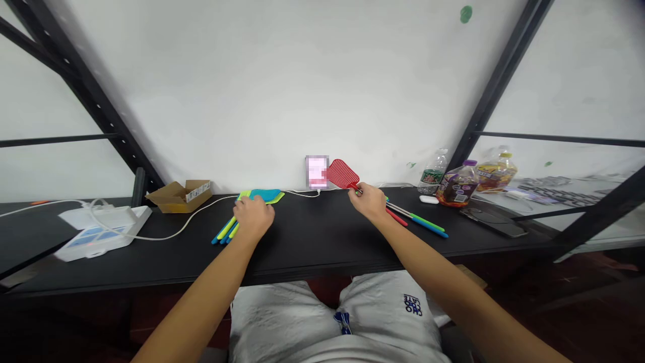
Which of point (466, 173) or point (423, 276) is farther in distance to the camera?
point (466, 173)

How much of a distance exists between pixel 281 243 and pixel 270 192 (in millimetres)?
247

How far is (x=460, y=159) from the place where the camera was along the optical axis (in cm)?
65.8

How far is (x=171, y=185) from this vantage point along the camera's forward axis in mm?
561

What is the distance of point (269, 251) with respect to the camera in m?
0.438

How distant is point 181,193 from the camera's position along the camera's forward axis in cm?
57.0

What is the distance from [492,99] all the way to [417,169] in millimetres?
359

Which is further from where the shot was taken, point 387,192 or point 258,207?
point 387,192

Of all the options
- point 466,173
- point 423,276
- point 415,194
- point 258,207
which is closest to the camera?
point 423,276

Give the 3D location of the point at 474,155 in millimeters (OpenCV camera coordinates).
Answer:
(630, -149, 679)

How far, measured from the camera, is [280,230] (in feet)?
1.630

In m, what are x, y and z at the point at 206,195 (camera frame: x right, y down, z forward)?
(-0.441, 0.064, 0.592)

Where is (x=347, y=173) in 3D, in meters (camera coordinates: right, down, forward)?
(0.056, -0.029, 0.420)

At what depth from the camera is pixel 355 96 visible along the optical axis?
1.739ft

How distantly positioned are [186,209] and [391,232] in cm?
60.9

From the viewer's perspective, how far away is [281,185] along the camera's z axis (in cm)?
64.4

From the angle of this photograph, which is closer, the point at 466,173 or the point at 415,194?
the point at 466,173

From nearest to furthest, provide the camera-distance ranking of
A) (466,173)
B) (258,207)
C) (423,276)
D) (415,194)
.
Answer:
1. (423,276)
2. (258,207)
3. (466,173)
4. (415,194)

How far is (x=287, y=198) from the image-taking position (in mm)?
599

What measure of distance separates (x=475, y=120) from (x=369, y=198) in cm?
57.5

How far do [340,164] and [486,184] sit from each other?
653 millimetres

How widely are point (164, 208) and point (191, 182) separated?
0.499 ft

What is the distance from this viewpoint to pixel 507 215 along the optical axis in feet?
1.689
